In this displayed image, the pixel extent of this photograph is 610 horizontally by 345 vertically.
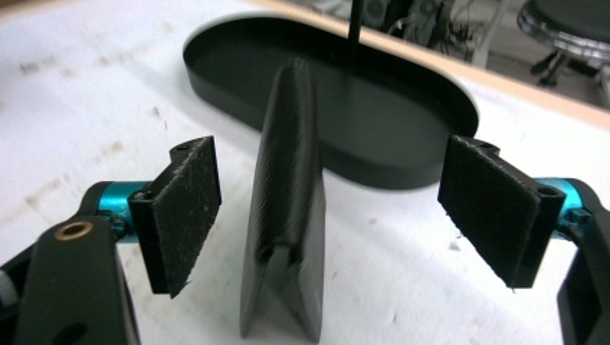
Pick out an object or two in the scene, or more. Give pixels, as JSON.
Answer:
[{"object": "upright black wallet", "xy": [285, 209]}]

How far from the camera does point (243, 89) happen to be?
318 millimetres

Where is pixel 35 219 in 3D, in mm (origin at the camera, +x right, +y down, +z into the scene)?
(-185, 32, 213)

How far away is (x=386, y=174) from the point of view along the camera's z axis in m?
0.230

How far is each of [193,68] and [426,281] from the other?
0.297 metres

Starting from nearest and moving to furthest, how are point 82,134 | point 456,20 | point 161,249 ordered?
1. point 161,249
2. point 82,134
3. point 456,20

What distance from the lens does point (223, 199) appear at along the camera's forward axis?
23.0 cm

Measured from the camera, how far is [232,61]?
1.153ft

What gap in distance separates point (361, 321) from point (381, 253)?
0.046 meters

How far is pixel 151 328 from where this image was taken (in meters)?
0.172

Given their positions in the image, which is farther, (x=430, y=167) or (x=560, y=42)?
(x=560, y=42)

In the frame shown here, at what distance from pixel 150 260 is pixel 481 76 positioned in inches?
16.66

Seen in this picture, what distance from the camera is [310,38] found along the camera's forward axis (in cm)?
36.4

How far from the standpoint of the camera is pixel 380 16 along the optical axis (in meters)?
1.436

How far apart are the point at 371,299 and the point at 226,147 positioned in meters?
0.164

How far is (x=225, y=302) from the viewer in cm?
18.3

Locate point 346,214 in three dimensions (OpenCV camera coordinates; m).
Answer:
(0.030, 0.031, 0.225)

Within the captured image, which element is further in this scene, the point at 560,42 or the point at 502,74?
the point at 502,74
